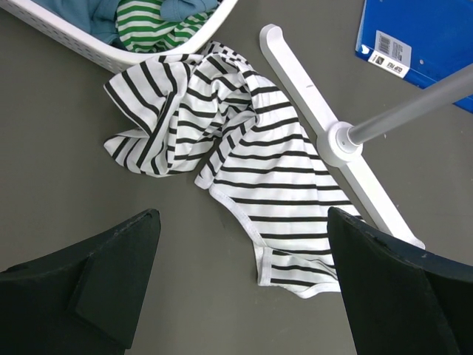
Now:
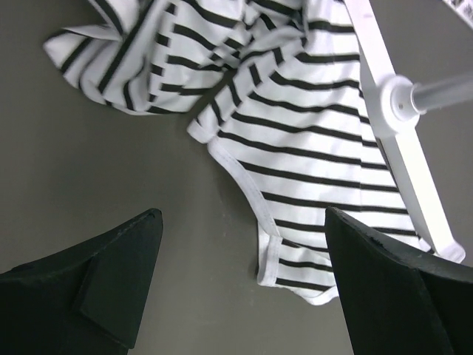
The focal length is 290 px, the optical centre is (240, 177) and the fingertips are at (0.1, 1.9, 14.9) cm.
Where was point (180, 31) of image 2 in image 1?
[182, 124]
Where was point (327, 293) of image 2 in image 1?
[313, 288]
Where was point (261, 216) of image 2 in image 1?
[250, 233]
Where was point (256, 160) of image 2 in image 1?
[242, 195]
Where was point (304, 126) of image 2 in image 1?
[270, 168]
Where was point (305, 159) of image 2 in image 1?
[275, 189]
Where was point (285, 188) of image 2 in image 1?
[264, 211]
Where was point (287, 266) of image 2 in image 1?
[278, 270]
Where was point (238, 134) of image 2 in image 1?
[227, 179]
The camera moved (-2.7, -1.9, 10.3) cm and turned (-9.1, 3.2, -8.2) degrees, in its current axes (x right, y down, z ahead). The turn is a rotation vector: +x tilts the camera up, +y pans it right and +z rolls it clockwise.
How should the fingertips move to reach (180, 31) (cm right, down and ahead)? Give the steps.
Match in image 1: (182, 124)
Lens distortion: small
Without the rotation = (182, 124) rotated by (9.1, -3.2, 8.2) degrees = (174, 64)
Disparity in y = 64 - 31 = 33 px
Pixels from centre = 64 - 177 = -113 px
Depth = (focal length * move down - pixels from centre * move ahead) / disparity = (290 * (-1.9) - (-113) * 10.3) / 33 = (-551 - (-1163.9)) / 33 = 612.9 / 33 = 18.6 cm
Right of the camera = (x - centre x) * depth / focal length = (180 - 240) * 18.6 / 290 = -3.8 cm
Down from the camera = (y - centre y) * depth / focal length = (31 - 177) * 18.6 / 290 = -9.4 cm
From the fingertips = (right, down, depth) - fingertips = (-3.8, -9.4, 18.6) - (0.1, 1.9, 14.9) = (-3.9, -11.3, 3.7) cm
Between the fingers? no
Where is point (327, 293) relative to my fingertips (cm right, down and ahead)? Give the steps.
Match in image 1: (313, 288)
Lens distortion: small
Without the rotation = (313, 288) rotated by (9.1, -3.2, 8.2) degrees = (281, 245)
Disparity in y = 245 - 293 = -48 px
Pixels from centre = 245 - 177 = 68 px
Depth = (focal length * move down - pixels from centre * move ahead) / disparity = (290 * (-1.9) - 68 * 10.3) / (-48) = (-551 - 700.4) / (-48) = -1251.4 / (-48) = 26.1 cm
Right of the camera = (x - centre x) * depth / focal length = (327 - 240) * 26.1 / 290 = 7.8 cm
Down from the camera = (y - centre y) * depth / focal length = (293 - 177) * 26.1 / 290 = 10.4 cm
From the fingertips = (right, down, depth) - fingertips = (7.8, 10.4, 26.1) - (0.1, 1.9, 14.9) = (7.7, 8.5, 11.2) cm
Between the fingers? no
